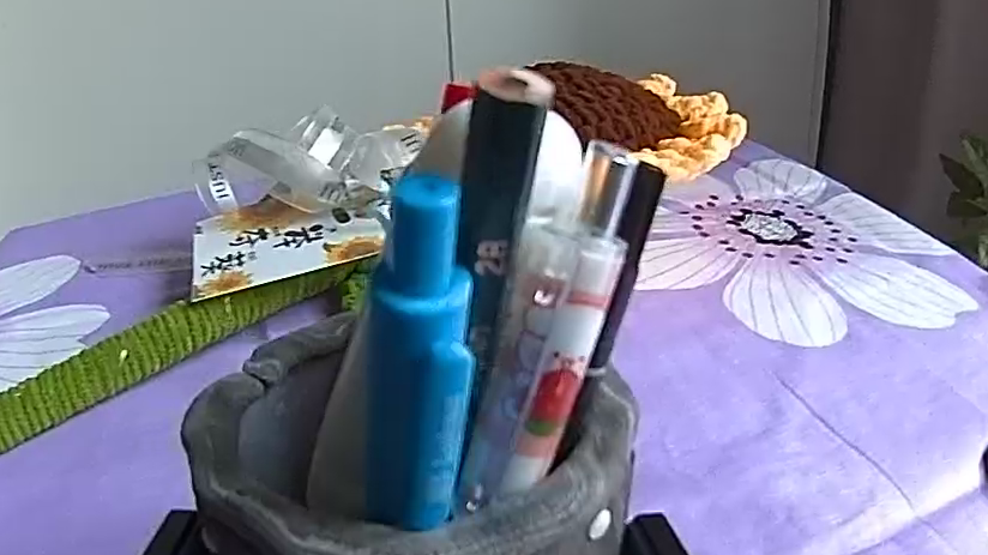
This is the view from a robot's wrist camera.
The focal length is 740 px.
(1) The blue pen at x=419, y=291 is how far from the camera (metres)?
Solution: The blue pen at x=419, y=291 sits about 0.069 metres away.
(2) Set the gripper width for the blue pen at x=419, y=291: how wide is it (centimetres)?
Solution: Looks like 1.0 centimetres.
